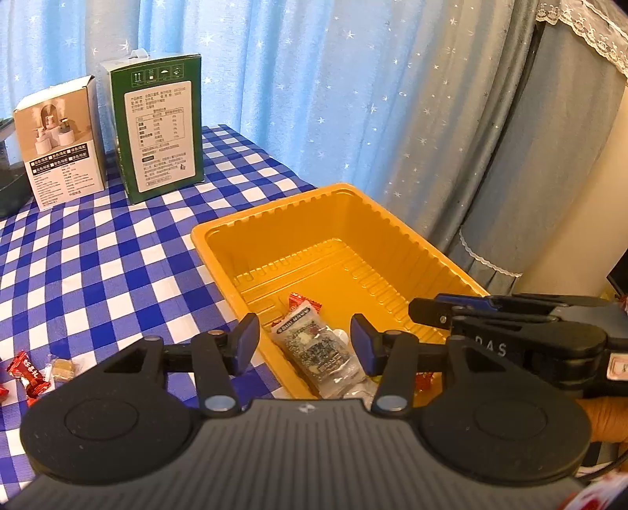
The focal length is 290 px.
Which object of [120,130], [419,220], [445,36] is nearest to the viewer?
[120,130]

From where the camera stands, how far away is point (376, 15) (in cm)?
57.0

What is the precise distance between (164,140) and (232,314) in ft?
0.838

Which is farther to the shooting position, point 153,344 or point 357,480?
point 153,344

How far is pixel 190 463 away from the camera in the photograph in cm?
4.0

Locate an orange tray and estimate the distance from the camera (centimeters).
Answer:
(274, 220), 31.3 centimeters

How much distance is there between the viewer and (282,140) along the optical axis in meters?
0.781

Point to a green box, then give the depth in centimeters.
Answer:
(157, 125), 32.9 centimeters

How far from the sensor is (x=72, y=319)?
8.95 inches

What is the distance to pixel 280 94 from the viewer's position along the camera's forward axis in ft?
2.250

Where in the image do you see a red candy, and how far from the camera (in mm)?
(304, 303), 254 mm

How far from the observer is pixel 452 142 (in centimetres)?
93.1

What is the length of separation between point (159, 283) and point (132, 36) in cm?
51.7

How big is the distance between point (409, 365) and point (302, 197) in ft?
0.894

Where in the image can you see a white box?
[59, 137]

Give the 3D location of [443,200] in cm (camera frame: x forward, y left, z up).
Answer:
(107.9, -55.2, 19.0)

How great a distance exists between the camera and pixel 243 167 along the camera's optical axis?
19.02 inches

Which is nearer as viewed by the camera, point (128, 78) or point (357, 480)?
point (357, 480)

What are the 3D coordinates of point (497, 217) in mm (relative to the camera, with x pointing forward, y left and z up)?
(935, -721, 117)

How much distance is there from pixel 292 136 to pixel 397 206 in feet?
1.957

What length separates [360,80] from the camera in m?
0.696

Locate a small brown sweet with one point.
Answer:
(62, 366)

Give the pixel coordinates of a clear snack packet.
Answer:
[318, 352]
